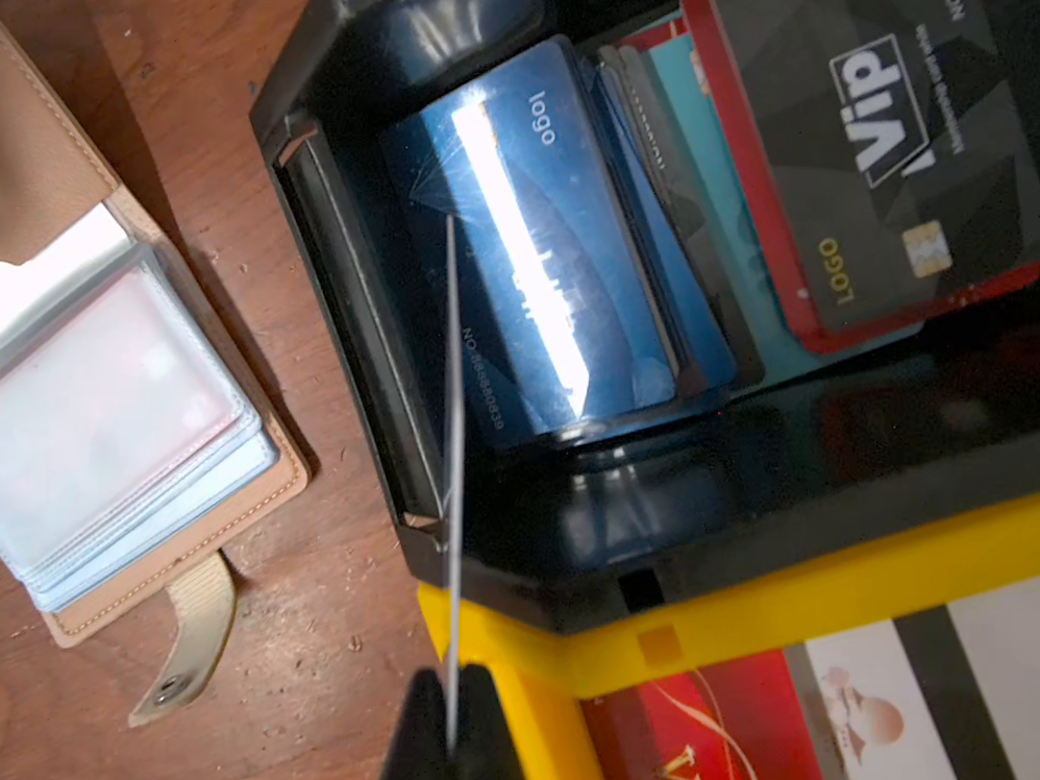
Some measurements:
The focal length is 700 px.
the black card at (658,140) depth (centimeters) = 17.2
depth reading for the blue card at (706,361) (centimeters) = 17.2
